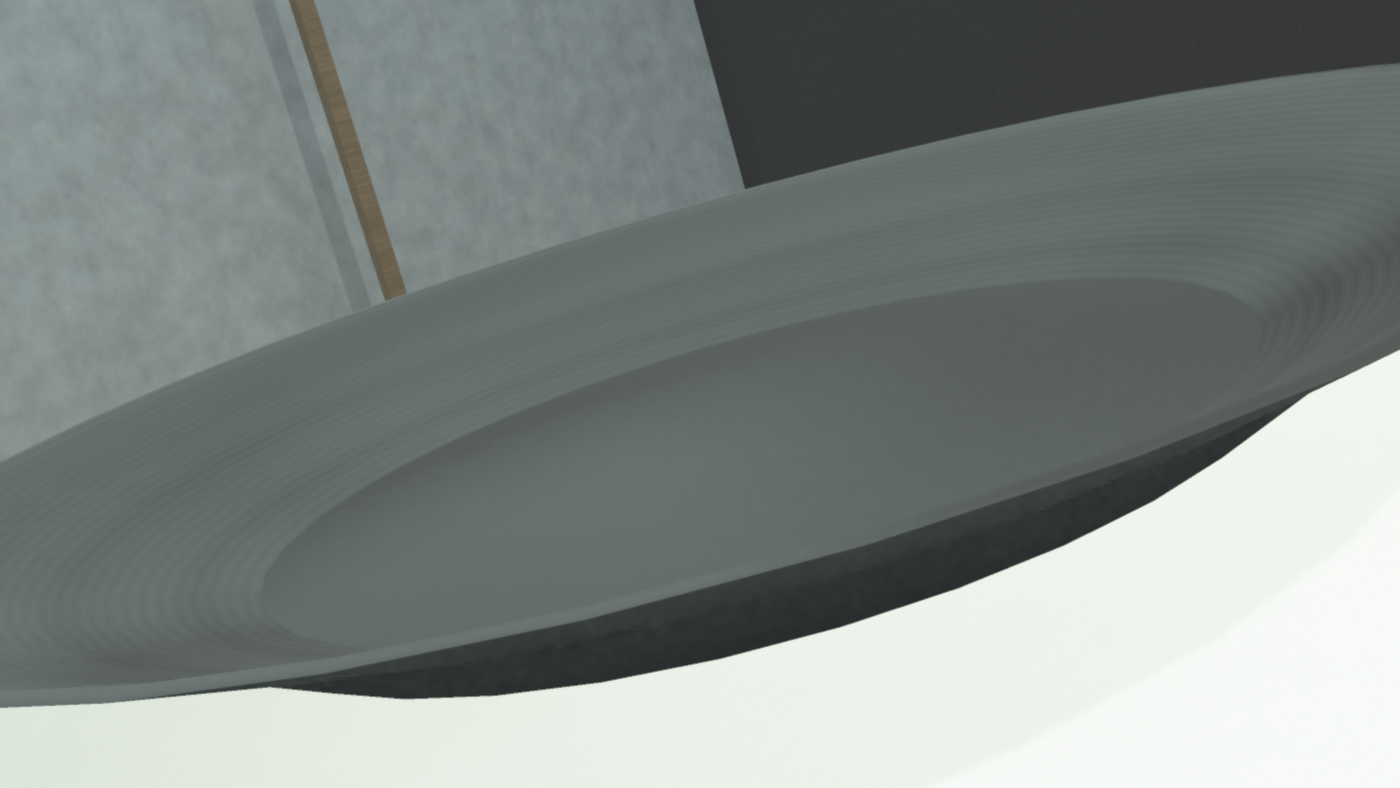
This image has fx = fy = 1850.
Compared with the spot at (888, 659), is the plate at (720, 413) farther from the camera? Yes or no?
yes
Compare the depth of the spot at (120, 185) and the spot at (1095, 557); which is closer to the camera? Answer in a sentence.
Measured from the camera, the closer of the spot at (120, 185) and the spot at (1095, 557) is the spot at (1095, 557).
What depth does the camera see the spot at (998, 299) at (millimetres)? Answer in a sentence.
From the lens, the spot at (998, 299) is about 270 mm away.
In this image, is the spot at (1254, 264) over 400 mm away from the camera? Yes or no?
no
